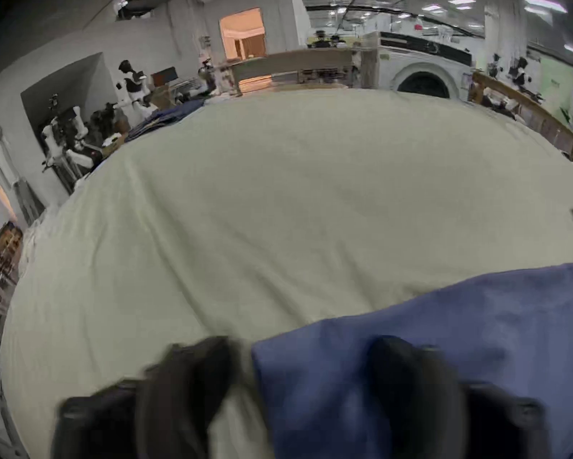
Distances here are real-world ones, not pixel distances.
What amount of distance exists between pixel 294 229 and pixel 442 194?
0.471 feet

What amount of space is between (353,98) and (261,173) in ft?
1.359

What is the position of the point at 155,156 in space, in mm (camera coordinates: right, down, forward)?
(-259, -147, 339)

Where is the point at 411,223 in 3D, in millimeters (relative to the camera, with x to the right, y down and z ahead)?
(95, -6, 137)

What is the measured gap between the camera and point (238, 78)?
1.088 meters

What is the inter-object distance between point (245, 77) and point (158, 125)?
83.3 cm

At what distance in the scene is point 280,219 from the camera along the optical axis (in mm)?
159

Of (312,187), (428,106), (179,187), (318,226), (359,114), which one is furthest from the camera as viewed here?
(428,106)

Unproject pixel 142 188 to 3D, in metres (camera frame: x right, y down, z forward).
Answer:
(-0.211, -0.063, 0.252)

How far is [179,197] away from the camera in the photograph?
20.9 cm

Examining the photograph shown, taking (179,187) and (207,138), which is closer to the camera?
(179,187)

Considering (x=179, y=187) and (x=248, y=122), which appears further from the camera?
(x=248, y=122)

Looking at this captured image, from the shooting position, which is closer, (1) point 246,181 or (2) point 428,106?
(1) point 246,181

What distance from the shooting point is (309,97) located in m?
0.476

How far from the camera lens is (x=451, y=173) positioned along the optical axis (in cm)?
17.6

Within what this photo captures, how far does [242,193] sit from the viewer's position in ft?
0.628

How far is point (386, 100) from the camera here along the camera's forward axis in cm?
42.7

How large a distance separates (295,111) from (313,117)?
0.063 metres

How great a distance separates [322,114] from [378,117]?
10.3cm

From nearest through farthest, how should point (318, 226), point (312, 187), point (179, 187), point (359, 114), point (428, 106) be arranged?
point (318, 226)
point (312, 187)
point (179, 187)
point (359, 114)
point (428, 106)

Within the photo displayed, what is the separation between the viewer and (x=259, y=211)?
0.556ft

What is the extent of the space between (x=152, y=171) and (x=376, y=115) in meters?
0.402

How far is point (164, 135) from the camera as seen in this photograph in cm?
45.3
